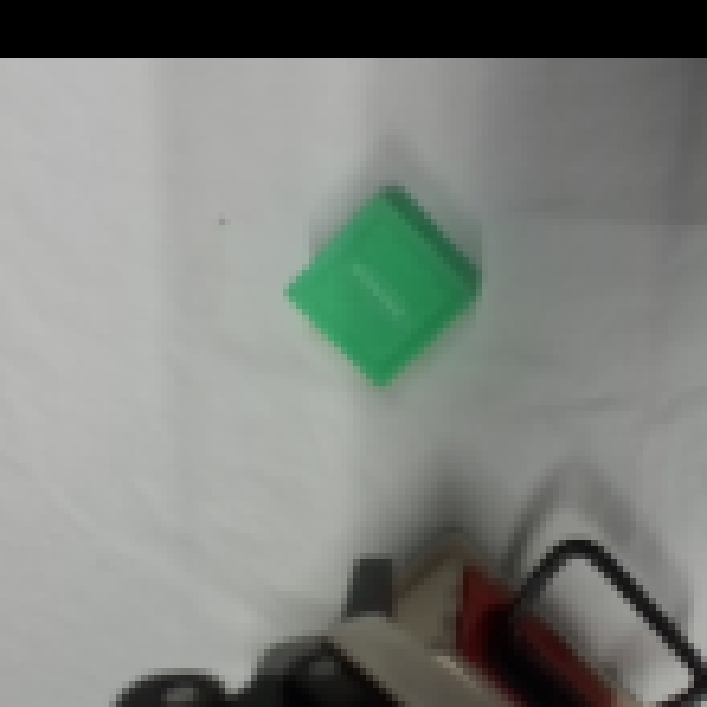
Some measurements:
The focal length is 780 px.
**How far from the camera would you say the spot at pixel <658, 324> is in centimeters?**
34.4 cm.

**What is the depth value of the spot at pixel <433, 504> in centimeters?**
38.0 cm.

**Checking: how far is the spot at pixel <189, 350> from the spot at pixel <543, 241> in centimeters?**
17.4 cm.

